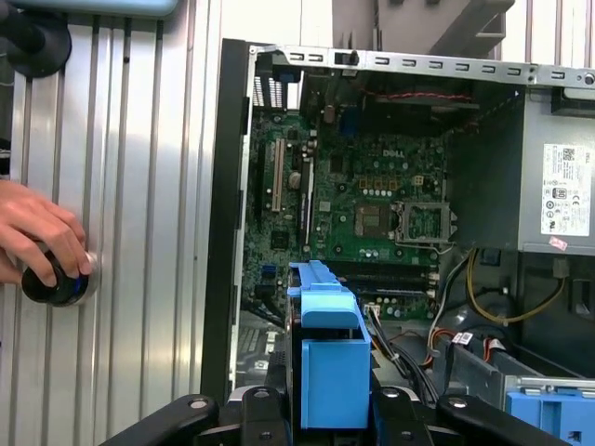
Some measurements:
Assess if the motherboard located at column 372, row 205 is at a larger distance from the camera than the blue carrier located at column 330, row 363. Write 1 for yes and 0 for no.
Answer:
1
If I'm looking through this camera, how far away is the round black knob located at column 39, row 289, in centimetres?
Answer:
41 centimetres.
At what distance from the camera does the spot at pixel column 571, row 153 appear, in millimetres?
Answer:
314 millimetres.
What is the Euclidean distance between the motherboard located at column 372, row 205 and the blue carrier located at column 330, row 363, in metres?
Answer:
0.35 metres.
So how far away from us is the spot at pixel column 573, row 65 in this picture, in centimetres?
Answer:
48 centimetres.
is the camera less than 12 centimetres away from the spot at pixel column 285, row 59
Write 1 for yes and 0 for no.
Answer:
0
